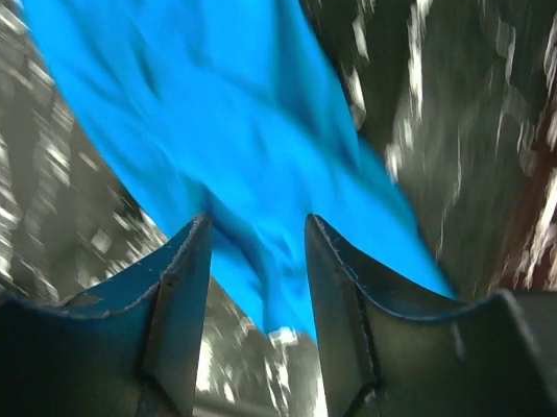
1. How far am I from the blue cloth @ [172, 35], measured at the fingertips (m)?
Measured from the fingertips, the blue cloth is 0.19 metres away.
